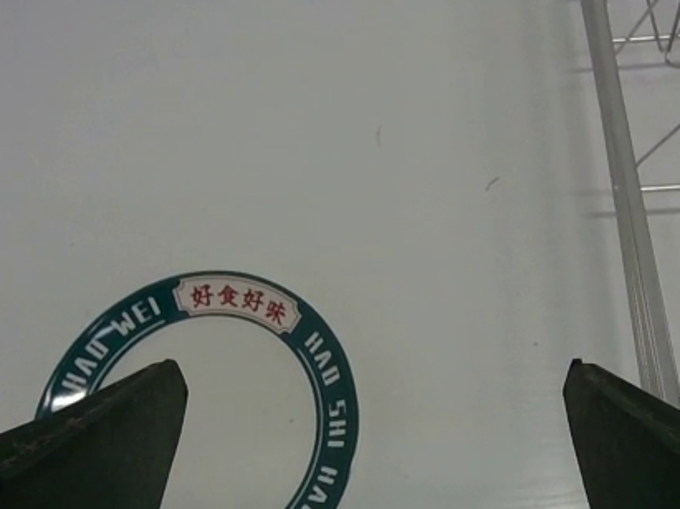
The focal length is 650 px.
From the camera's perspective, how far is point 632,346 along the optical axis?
0.331 metres

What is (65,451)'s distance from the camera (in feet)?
0.330

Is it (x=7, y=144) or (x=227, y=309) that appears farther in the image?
(x=7, y=144)

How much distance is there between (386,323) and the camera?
0.363 metres

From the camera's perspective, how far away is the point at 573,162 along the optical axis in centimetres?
38.9

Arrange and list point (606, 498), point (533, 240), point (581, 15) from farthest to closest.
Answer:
point (581, 15)
point (533, 240)
point (606, 498)

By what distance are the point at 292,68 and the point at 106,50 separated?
0.148 m

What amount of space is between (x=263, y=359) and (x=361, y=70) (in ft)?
0.700

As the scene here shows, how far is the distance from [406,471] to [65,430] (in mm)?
247

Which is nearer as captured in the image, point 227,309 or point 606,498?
point 606,498

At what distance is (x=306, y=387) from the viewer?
0.351 meters

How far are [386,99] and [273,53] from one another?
0.095m

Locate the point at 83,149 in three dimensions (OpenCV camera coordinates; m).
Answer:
(-0.175, -0.071, 0.466)

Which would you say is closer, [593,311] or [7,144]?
[593,311]

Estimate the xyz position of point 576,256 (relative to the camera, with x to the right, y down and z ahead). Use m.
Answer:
(0.135, 0.001, 0.361)

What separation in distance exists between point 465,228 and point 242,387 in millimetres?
157

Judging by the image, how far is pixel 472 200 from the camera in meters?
0.390

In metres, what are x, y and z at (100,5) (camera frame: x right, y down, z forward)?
(-0.185, -0.193, 0.535)

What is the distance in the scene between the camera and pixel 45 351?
0.397 meters

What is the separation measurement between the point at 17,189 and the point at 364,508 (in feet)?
1.048

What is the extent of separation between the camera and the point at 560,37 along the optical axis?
0.437 metres

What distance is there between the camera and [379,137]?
424 mm

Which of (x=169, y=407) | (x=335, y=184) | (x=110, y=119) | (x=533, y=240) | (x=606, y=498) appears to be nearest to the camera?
(x=606, y=498)
